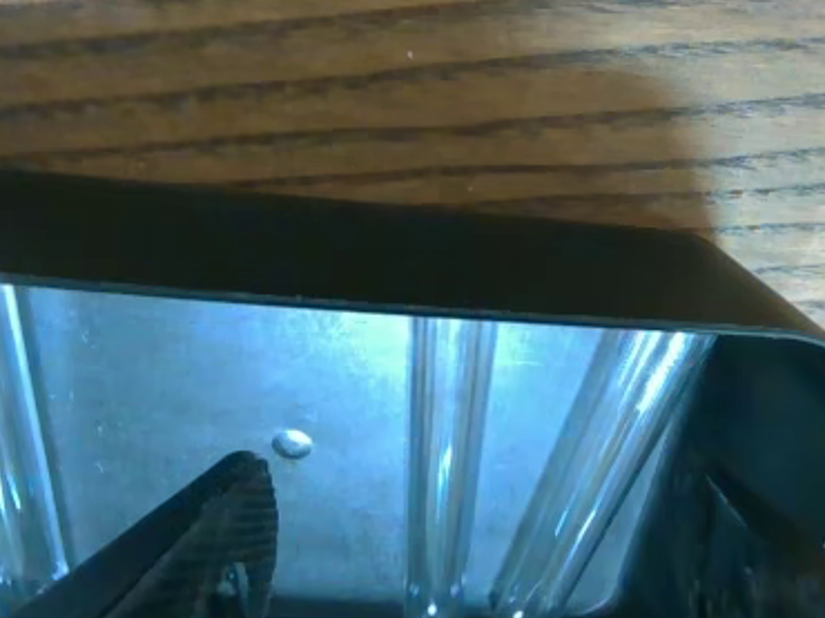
[INFO] the test tube located at (645, 364) ahead of fingertips along the gripper's pointing direction (cm): 4
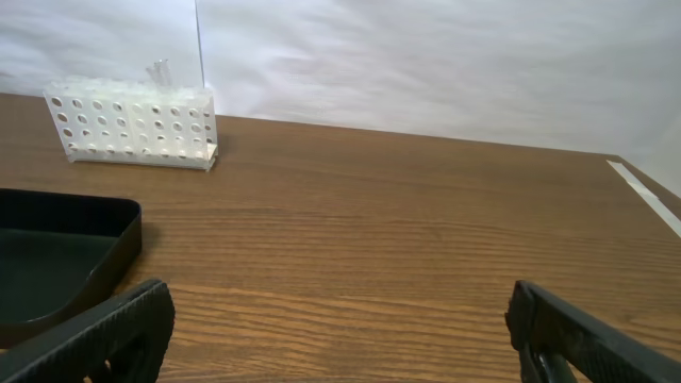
[INFO] the black tray located at (69, 234) ahead of fingertips along the gripper's pointing direction (cm): 20
